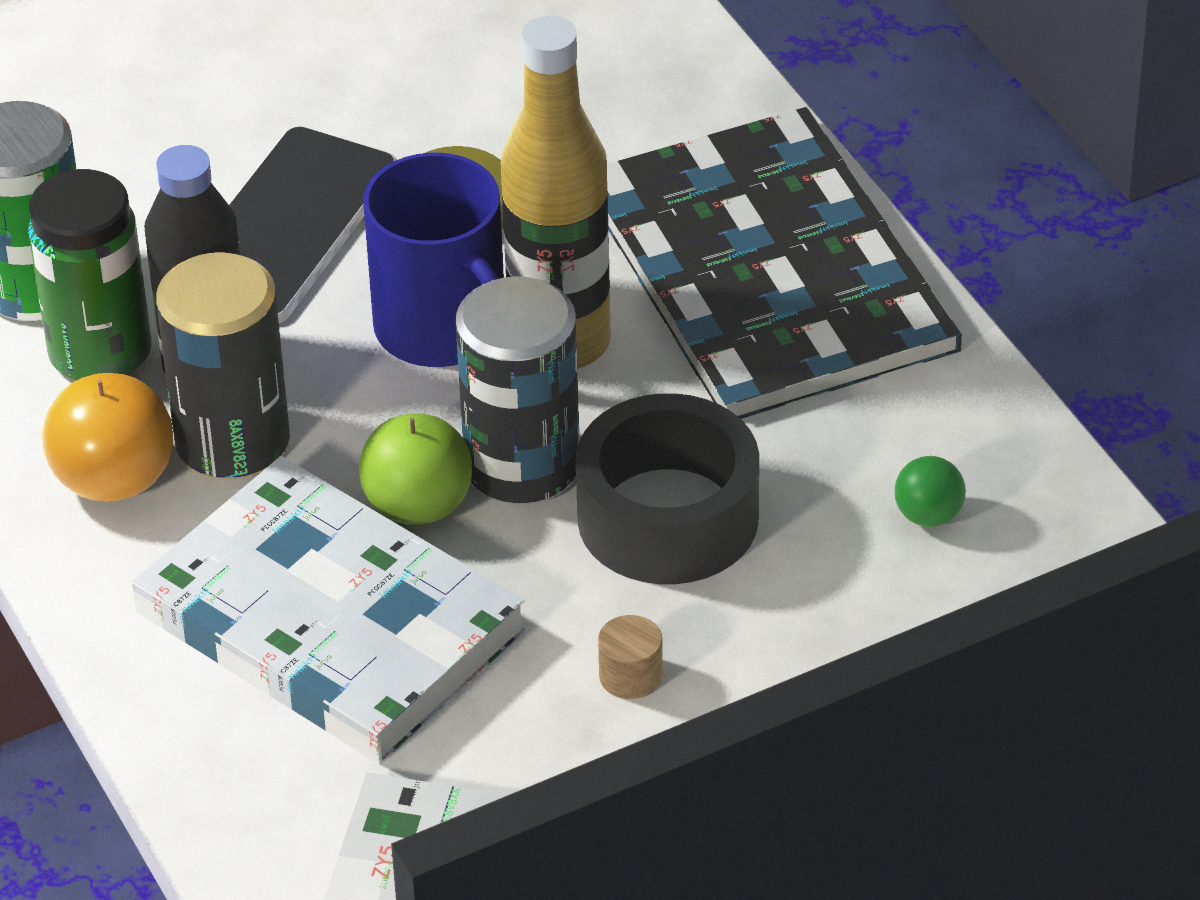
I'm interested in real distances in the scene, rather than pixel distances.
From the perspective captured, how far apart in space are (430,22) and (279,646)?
0.556 metres

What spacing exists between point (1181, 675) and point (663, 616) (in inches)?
20.20

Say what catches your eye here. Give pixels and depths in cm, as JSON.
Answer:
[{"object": "mug", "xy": [429, 250], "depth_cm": 240.2}, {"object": "cylinder", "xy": [630, 656], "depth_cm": 226.7}]

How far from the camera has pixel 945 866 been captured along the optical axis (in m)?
1.874

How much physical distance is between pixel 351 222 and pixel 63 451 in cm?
27.8

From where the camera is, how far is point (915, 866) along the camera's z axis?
1.863 meters

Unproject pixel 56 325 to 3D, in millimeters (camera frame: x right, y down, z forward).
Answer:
(-313, -72, 2433)

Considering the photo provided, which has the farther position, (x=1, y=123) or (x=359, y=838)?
(x=1, y=123)

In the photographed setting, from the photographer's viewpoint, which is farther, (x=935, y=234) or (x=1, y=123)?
(x=935, y=234)

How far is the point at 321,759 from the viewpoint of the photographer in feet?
7.417

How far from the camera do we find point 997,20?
367.4cm

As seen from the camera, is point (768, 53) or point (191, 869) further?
point (768, 53)

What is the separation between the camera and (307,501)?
2.360m

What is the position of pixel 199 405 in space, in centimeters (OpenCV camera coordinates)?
(-22.4, -2.5, 236.3)

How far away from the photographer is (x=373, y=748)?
7.385ft

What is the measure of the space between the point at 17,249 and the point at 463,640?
0.383 m

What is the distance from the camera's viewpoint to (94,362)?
8.022 feet

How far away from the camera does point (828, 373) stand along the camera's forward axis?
7.996 ft
